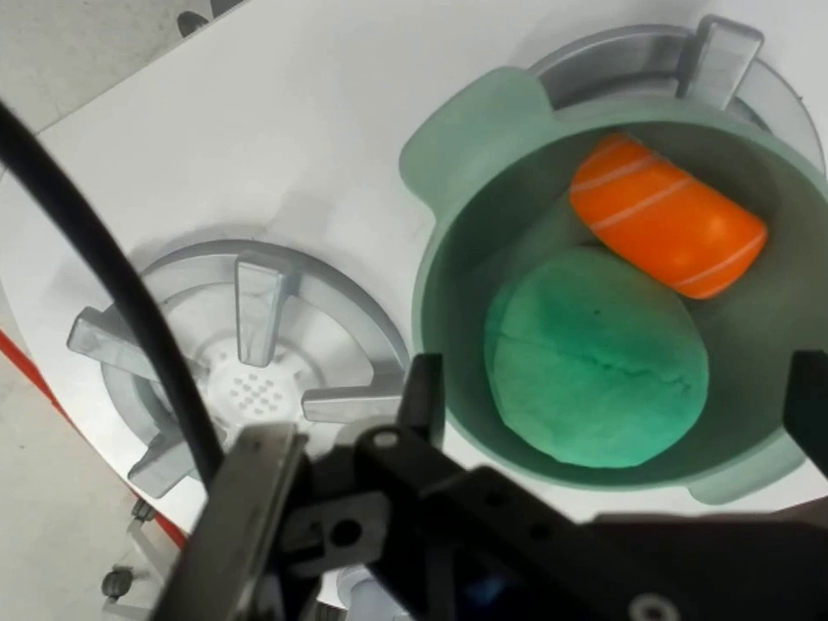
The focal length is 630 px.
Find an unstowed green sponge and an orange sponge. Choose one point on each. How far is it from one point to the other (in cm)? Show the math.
Unstowed green sponge: pixel (592, 341), depth: about 16.0 cm
Orange sponge: pixel (665, 221), depth: about 16.7 cm
Gap across the image: about 3.7 cm
Depth gap = 16.7 - 16.0 = 0.7 cm
Straight-line distance = sqrt(gap across the image^2 + depth gap^2) = sqrt(3.7^2 + 0.7^2) = 3.8 cm
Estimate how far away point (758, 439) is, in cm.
18.8
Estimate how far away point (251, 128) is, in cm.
22.1
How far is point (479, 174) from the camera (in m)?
0.145
